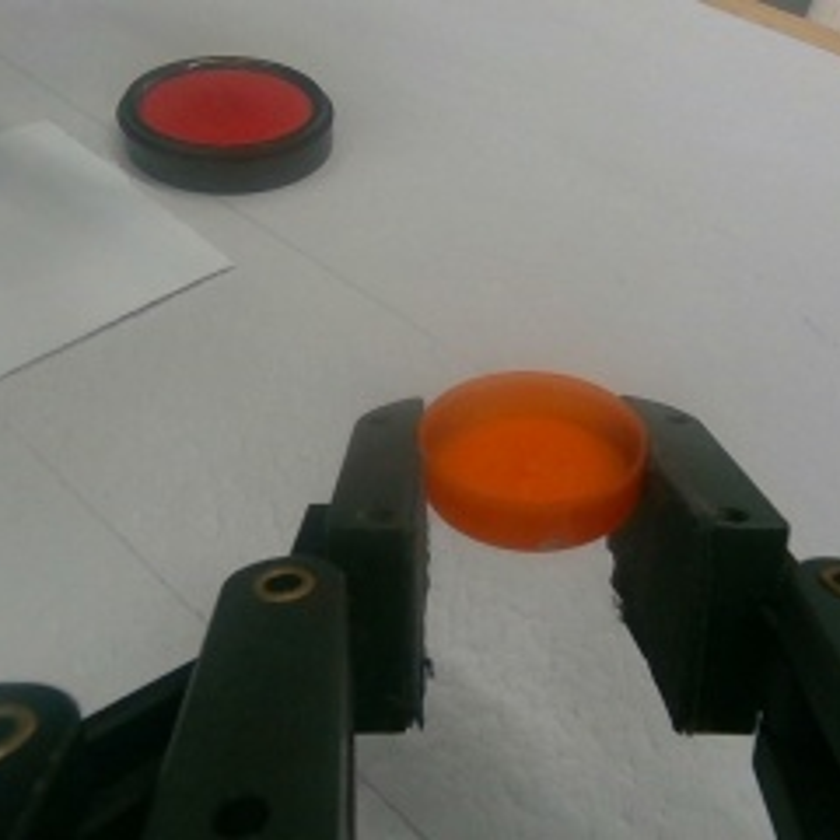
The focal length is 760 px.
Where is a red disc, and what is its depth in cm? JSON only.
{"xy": [215, 106], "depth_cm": 24.9}
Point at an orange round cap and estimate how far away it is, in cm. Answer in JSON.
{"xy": [533, 502], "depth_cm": 7.4}
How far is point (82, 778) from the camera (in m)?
0.060
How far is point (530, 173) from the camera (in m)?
0.264
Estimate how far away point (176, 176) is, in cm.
23.3
